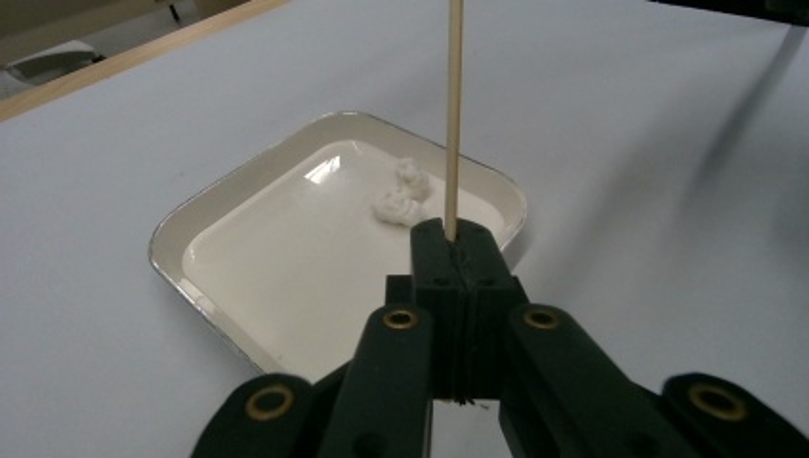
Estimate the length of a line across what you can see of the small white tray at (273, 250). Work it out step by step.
Physical size ≈ 14.9 cm
Edges: (217, 329), (412, 134)
Apparent size = √((412 − 217)² + (329 − 134)²) = 276 px
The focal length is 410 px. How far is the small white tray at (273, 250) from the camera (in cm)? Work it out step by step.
Distance = focal length × physical size ÷ apparent size = 410 × 14.9 ÷ 276 = 22.1 cm
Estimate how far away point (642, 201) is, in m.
0.227
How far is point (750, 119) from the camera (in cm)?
27.0
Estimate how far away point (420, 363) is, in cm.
6.2
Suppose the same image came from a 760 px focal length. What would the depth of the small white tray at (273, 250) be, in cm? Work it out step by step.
Distance = focal length × physical size ÷ apparent size = 760 × 14.9 ÷ 276 = 41.0 cm
